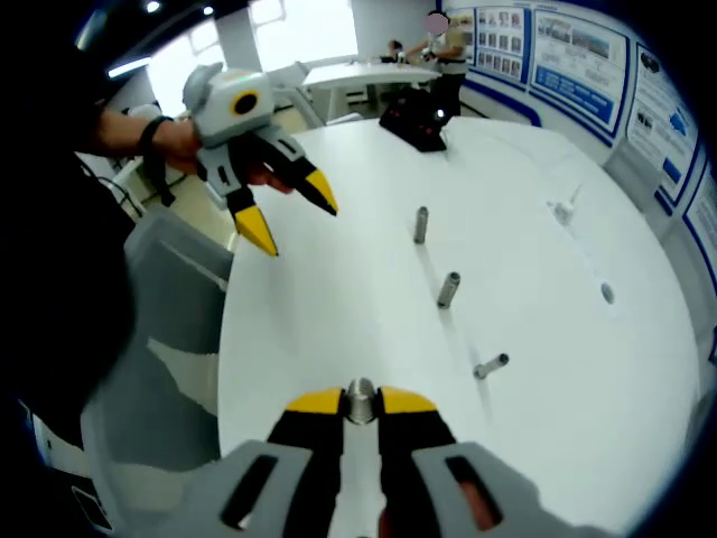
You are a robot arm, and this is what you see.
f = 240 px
> Tell me the distance from the viewpoint to the surface at x=495, y=201. (Unit: cm) A rough figure will do.
approximately 35 centimeters
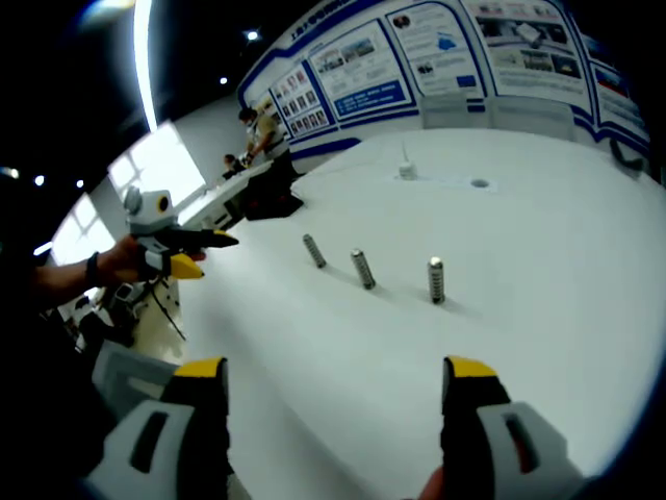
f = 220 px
> Tell me the distance from the viewpoint to the surface at x=504, y=303. (Unit: cm) A rough figure will do.
approximately 18 centimeters
